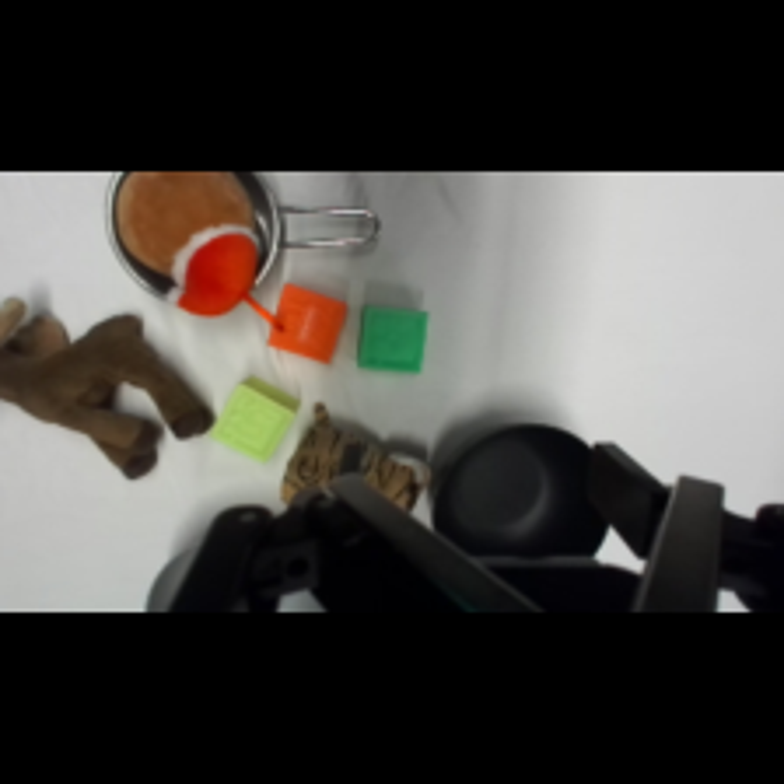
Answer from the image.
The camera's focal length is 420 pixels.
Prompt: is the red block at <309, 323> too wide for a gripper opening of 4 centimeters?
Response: Yes.

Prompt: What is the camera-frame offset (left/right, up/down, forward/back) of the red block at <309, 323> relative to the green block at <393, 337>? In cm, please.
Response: Left 7.1 centimeters, up 0.9 centimeters and back 2.3 centimeters.

